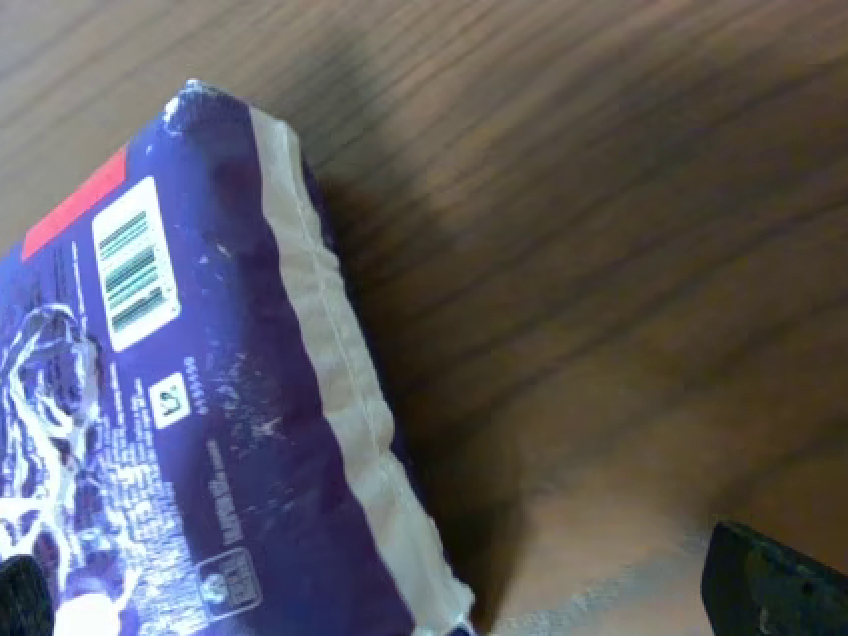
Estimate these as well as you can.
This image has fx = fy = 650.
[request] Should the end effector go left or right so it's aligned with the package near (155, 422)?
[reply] left
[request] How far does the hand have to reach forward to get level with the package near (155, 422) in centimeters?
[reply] 3.1
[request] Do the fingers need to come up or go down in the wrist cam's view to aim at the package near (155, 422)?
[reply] up
